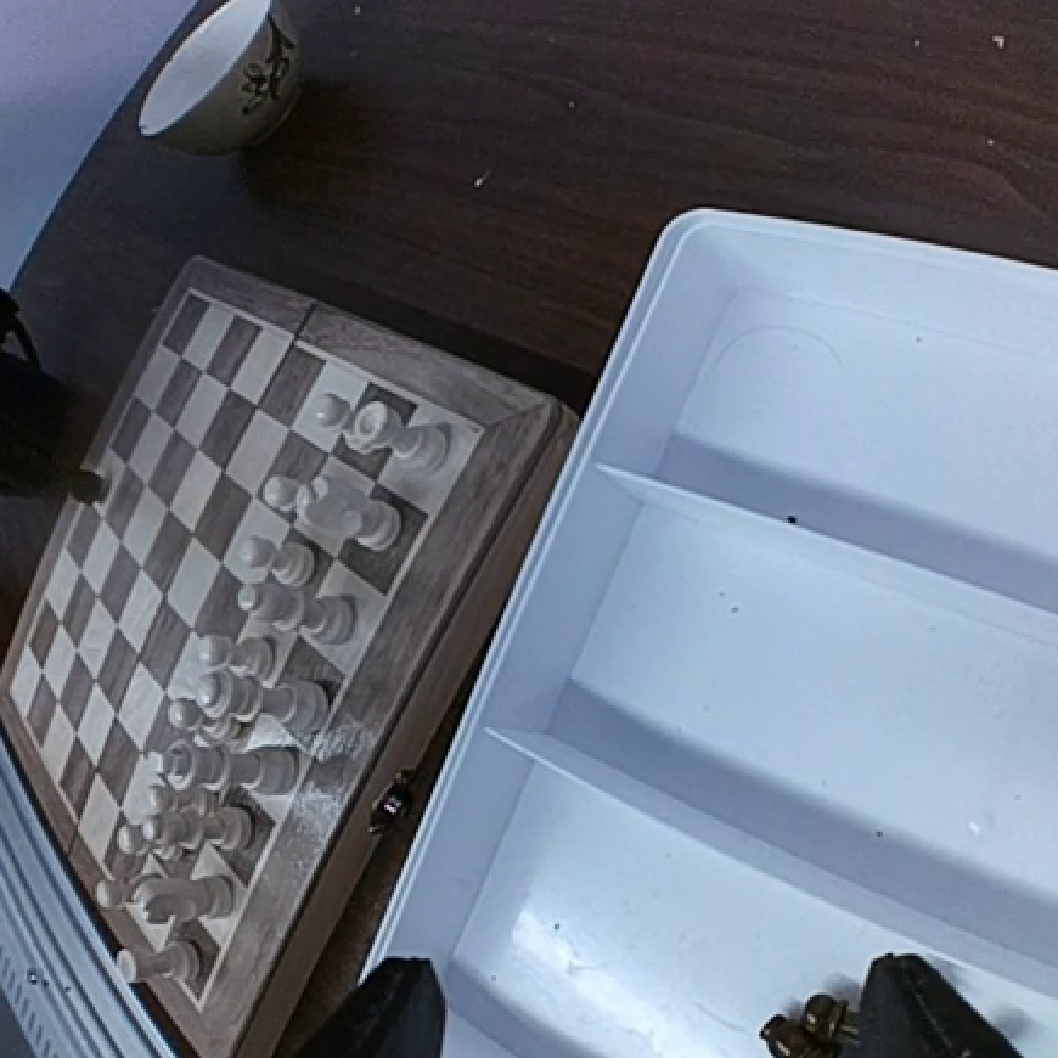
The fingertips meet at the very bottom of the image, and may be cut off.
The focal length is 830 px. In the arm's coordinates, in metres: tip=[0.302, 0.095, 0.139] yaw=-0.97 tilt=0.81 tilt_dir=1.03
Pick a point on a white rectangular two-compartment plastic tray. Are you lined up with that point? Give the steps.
White rectangular two-compartment plastic tray: pixel (952, 626)
Going straight down, the gripper lands at: (829, 906)
Offset right in the image ≈ 0.035 m
Offset up in the image ≈ 0.071 m
Image right, in the arm's axes = (cos(yaw), sin(yaw)) = (cos(-0.97), sin(-0.97)) = (0.565, -0.825)
Image up, in the arm's axes = (-sin(yaw), cos(yaw)) = (0.825, 0.565)
Move = offset right · image right + offset up · image up = 0.035 · (0.565, -0.825) + 0.071 · (0.825, 0.565) = (0.078, 0.011) m
Target = tip + move = (0.302, 0.095) + (0.078, 0.011) = (0.380, 0.106) m
Length of the move = √(0.078² + 0.011²) = 0.079 m
Lined up (within 0.02 m)? 0.079 ≥ 0.02, so no
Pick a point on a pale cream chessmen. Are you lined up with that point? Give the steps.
Pale cream chessmen: pixel (173, 961)
Going straight down, the gripper lands at: (829, 906)
Offset right in the image ≈ -0.245 m
Offset up in the image ≈ -0.042 m
Image right, in the arm's axes = (cos(yaw), sin(yaw)) = (cos(-0.97), sin(-0.97)) = (0.565, -0.825)
Image up, in the arm's axes = (-sin(yaw), cos(yaw)) = (0.825, 0.565)
Move = offset right · image right + offset up · image up = -0.245 · (0.565, -0.825) + (-0.042) · (0.825, 0.565) = (-0.173, 0.178) m
Target = tip + move = (0.302, 0.095) + (-0.173, 0.178) = (0.129, 0.273) m
Length of the move = √((-0.173)² + 0.178²) = 0.248 m
Lined up (within 0.02 m)? 0.248 ≥ 0.02, so no
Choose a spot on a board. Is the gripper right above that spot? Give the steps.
Board: pixel (142, 577)
Going straight down, the gripper lands at: (829, 906)
Offset right in the image ≈ -0.292 m
Offset up in the image ≈ 0.121 m
Image right, in the arm's axes = (cos(yaw), sin(yaw)) = (cos(-0.97), sin(-0.97)) = (0.565, -0.825)
Image up, in the arm's axes = (-sin(yaw), cos(yaw)) = (0.825, 0.565)
Move = offset right · image right + offset up · image up = -0.292 · (0.565, -0.825) + 0.121 · (0.825, 0.565) = (-0.065, 0.309) m
Target = tip + move = (0.302, 0.095) + (-0.065, 0.309) = (0.237, 0.404) m
Length of the move = √((-0.065)² + 0.309²) = 0.316 m
Lined up (within 0.02 m)? 0.316 ≥ 0.02, so no
